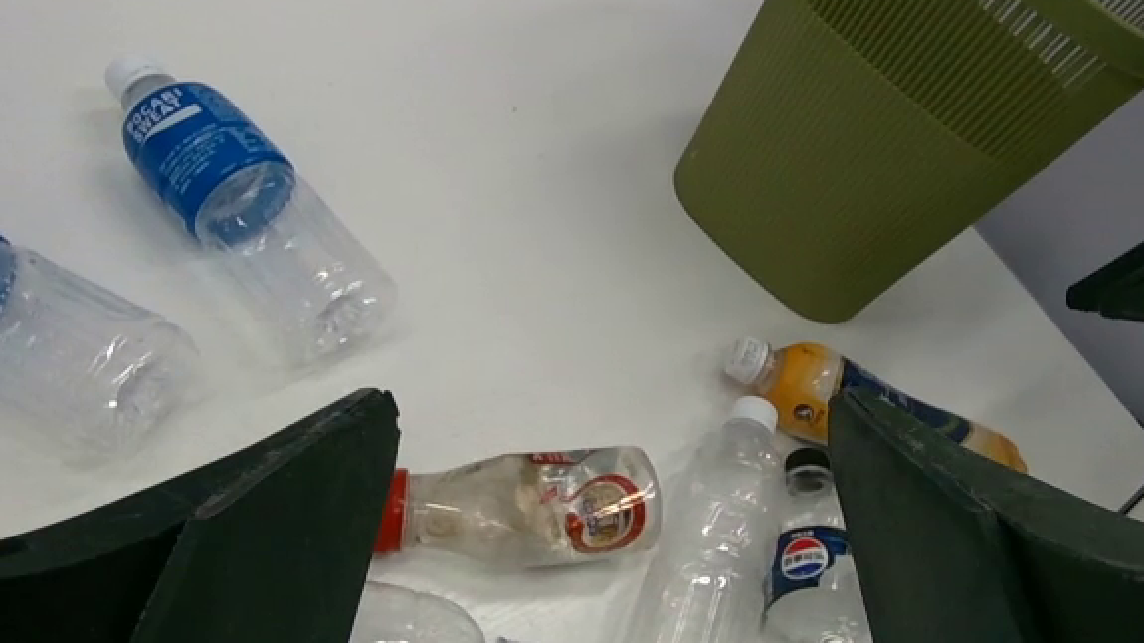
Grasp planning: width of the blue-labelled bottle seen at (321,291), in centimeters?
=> Just about 6.3 centimeters.
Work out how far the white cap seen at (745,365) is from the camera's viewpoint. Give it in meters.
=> About 0.520 meters from the camera.
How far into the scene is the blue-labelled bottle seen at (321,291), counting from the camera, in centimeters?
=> It's about 41.3 centimeters away.
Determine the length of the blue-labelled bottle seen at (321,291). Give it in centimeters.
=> Estimated 20.7 centimeters.
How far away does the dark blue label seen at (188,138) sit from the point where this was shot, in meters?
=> It's 0.402 meters away.
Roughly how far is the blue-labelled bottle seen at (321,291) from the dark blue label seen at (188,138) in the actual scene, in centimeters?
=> Somewhere around 10.4 centimeters.
